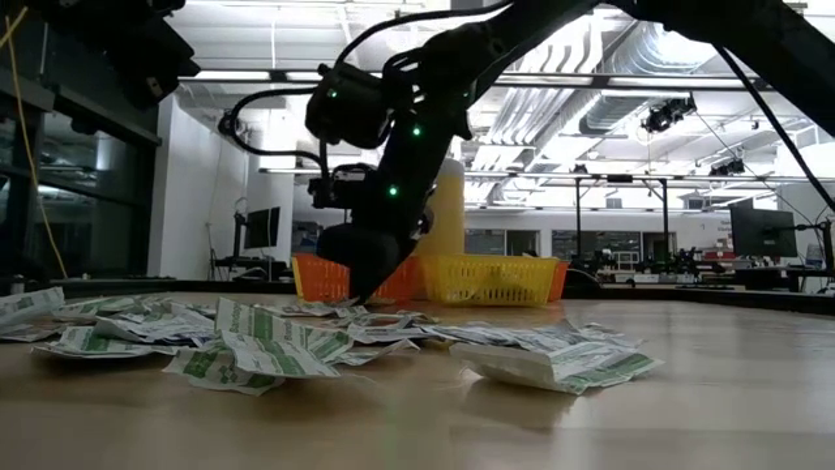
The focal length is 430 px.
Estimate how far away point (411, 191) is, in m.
0.394
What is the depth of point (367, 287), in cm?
42.8
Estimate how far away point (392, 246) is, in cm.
37.0
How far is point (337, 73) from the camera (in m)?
0.399
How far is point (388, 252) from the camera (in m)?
0.358
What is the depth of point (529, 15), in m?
0.392
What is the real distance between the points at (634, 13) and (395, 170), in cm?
30.1
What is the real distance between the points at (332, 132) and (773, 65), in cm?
41.3
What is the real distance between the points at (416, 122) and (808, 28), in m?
0.351
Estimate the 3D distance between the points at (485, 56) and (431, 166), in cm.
10.8
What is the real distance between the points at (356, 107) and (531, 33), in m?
0.175
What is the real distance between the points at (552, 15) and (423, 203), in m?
0.208
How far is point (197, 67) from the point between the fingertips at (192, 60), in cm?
0.8
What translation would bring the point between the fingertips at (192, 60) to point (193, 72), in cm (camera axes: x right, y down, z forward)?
-0.2, 0.8, 0.6
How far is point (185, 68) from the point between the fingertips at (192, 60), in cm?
1.1
